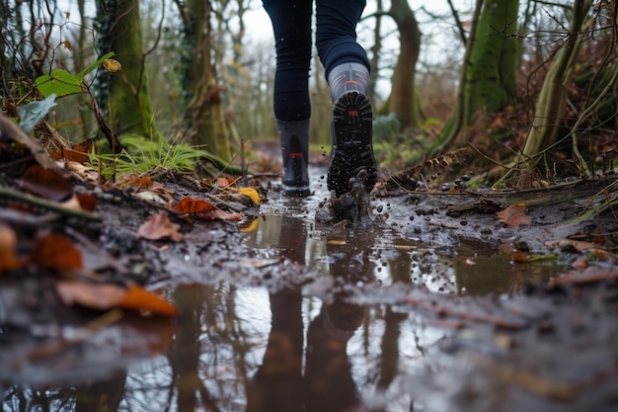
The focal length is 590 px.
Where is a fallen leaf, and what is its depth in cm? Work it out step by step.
Location: (90, 294)
Opposite edges: (56, 290), (123, 297)
Size in pixels = √((123 − 56)² + (297 − 290)²) = 67 px
Real size ≈ 7.9 cm
Depth = focal length × real size ÷ size in pixels = 590 × 7.9 ÷ 67 = 69.6 cm
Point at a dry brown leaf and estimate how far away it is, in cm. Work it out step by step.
Location: (114, 297)
Opposite edges: (56, 289), (177, 308)
Size in pixels = √((177 − 56)² + (308 − 289)²) = 122 px
Real size ≈ 14.4 cm
Depth = focal length × real size ÷ size in pixels = 590 × 14.4 ÷ 122 = 69.6 cm
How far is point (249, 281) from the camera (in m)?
0.886
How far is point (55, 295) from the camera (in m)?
0.681
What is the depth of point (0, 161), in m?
0.880
